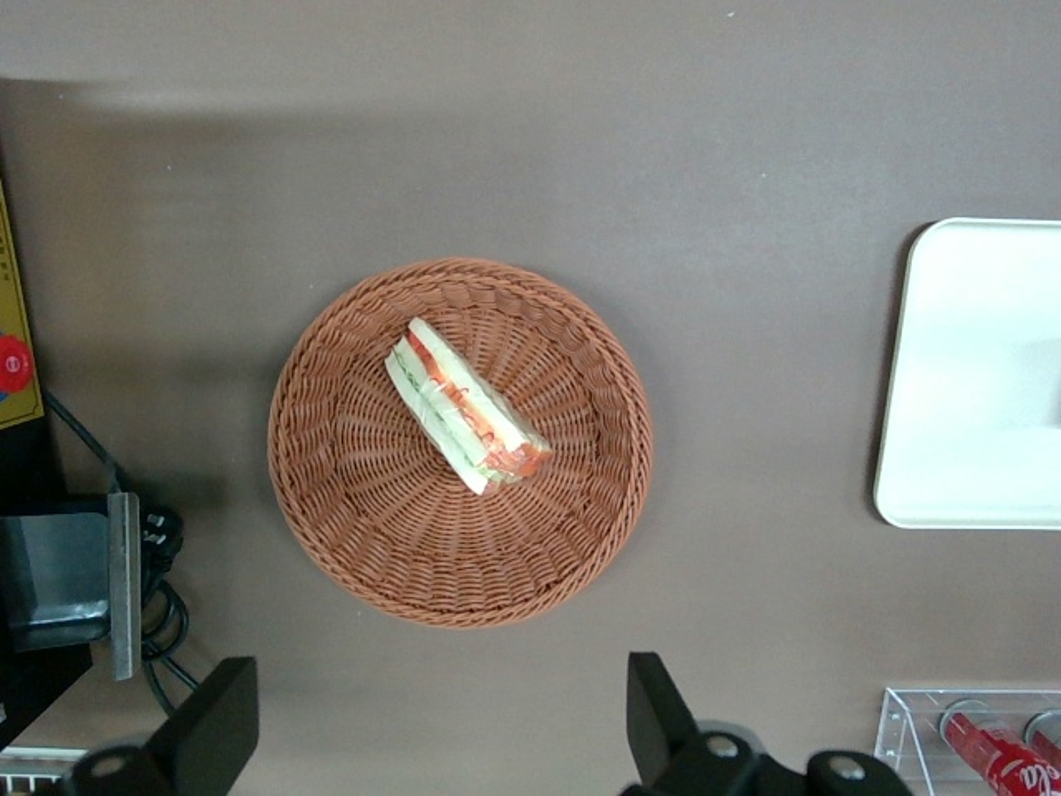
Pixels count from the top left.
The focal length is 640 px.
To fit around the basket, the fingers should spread 290 millimeters.
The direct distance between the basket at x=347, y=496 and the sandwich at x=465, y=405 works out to 170 millimeters.
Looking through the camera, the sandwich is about 433 millimeters away.
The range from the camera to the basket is 537 millimeters.
